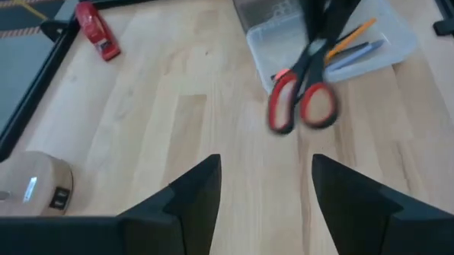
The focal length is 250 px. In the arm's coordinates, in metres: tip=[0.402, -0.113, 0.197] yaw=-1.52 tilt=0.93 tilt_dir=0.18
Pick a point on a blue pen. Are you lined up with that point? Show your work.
Blue pen: at (356, 52)
Where the gripper would land, going straight down: (285, 235)
Offset right in the picture ≈ 0.128 m
Offset up in the picture ≈ 0.244 m
Picture right, in the arm's axes = (cos(yaw), sin(yaw)) = (cos(-1.52), sin(-1.52)) = (0.051, -0.999)
Picture up, in the arm's axes = (-sin(yaw), cos(yaw)) = (0.999, 0.051)
Move = offset right · picture right + offset up · picture up = 0.128 · (0.051, -0.999) + 0.244 · (0.999, 0.051) = (0.250, -0.115) m
Target = tip + move = (0.402, -0.113) + (0.250, -0.115) = (0.652, -0.228) m
Distance to move = √(0.250² + (-0.115)²) = 0.275 m
Lined up (within 0.02 m)? 0.275 ≥ 0.02, so no
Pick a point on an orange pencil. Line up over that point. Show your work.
Orange pencil: at (352, 36)
Where the gripper would land, going straight down: (285, 235)
Offset right in the picture ≈ 0.126 m
Offset up in the picture ≈ 0.272 m
Picture right, in the arm's axes = (cos(yaw), sin(yaw)) = (cos(-1.52), sin(-1.52)) = (0.051, -0.999)
Picture up, in the arm's axes = (-sin(yaw), cos(yaw)) = (0.999, 0.051)
Move = offset right · picture right + offset up · picture up = 0.126 · (0.051, -0.999) + 0.272 · (0.999, 0.051) = (0.278, -0.112) m
Target = tip + move = (0.402, -0.113) + (0.278, -0.112) = (0.680, -0.225) m
Distance to move = √(0.278² + (-0.112)²) = 0.300 m
Lined up already (within 0.02 m)? 0.300 ≥ 0.02, so no
